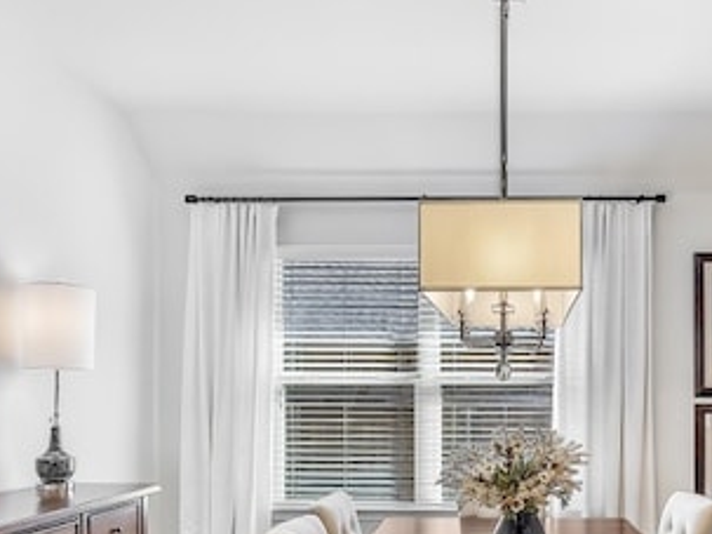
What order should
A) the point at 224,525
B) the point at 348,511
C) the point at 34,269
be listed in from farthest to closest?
1. the point at 224,525
2. the point at 34,269
3. the point at 348,511

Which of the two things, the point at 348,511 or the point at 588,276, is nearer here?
the point at 348,511

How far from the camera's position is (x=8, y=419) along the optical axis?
380 centimetres

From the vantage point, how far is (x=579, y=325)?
184 inches

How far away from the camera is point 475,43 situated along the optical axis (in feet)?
12.5

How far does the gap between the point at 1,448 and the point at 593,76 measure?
3.06m

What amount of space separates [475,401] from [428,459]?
44cm

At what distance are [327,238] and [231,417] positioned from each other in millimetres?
1150

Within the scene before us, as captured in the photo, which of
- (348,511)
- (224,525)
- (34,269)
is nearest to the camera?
(348,511)

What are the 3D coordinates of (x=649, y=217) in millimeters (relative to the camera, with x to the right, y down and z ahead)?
(1633, -283, 4658)

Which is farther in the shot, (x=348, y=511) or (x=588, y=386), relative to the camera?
(x=588, y=386)

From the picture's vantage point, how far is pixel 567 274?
2.38m

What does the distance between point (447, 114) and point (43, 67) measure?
75.0 inches

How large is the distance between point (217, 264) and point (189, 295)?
0.76 ft

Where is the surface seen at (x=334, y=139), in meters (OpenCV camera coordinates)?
(-0.09, -0.68, 4.94)

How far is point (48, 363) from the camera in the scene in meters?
3.71

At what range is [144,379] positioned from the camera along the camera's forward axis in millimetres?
5066

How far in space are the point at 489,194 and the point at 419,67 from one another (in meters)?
1.10

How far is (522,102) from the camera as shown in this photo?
14.7 ft

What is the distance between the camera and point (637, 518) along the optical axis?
438 cm

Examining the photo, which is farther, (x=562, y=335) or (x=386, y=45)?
(x=562, y=335)

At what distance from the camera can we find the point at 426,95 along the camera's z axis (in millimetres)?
4459

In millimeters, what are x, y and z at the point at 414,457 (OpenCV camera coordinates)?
(341, 1108, 4924)
